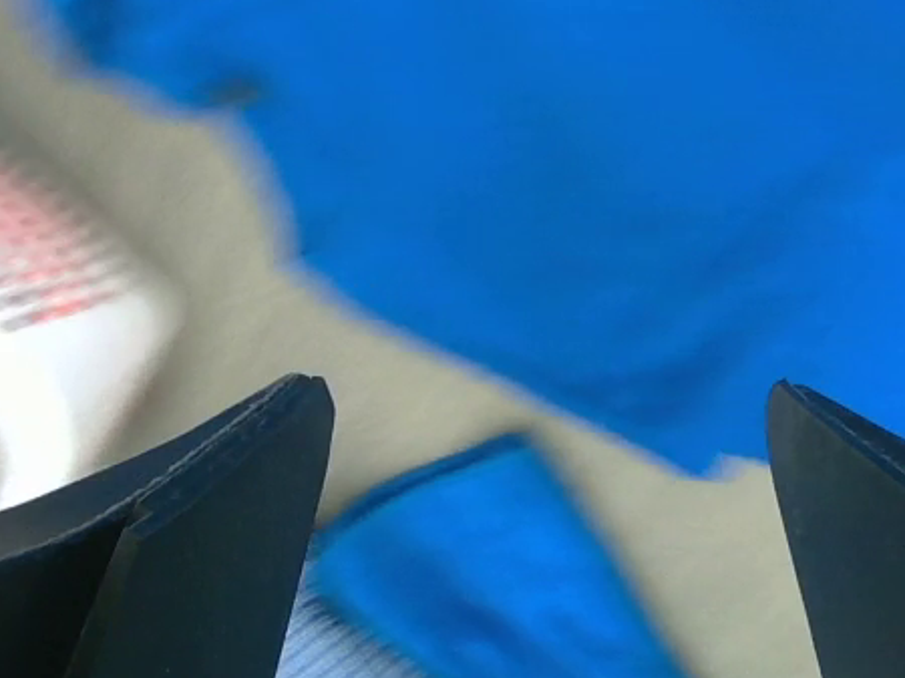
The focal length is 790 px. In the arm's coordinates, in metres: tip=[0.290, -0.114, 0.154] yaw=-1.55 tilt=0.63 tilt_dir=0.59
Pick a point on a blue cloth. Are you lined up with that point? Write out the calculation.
Blue cloth: at (690, 107)
Going straight down, the gripper lands at: (701, 212)
Offset right in the picture ≈ -0.005 m
Offset up in the picture ≈ 0.036 m
Picture right, in the arm's axes = (cos(yaw), sin(yaw)) = (cos(-1.55), sin(-1.55)) = (0.021, -1.000)
Picture up, in the arm's axes = (-sin(yaw), cos(yaw)) = (1.000, 0.021)
Move = offset right × picture right + offset up × picture up = -0.005 × (0.021, -1.000) + 0.036 × (1.000, 0.021) = (0.036, 0.006) m
Target = tip + move = (0.290, -0.114) + (0.036, 0.006) = (0.326, -0.108) m
Distance to move = √(0.036² + 0.006²) = 0.036 m
Lined up (within 0.02 m)? 0.036 ≥ 0.02, so no
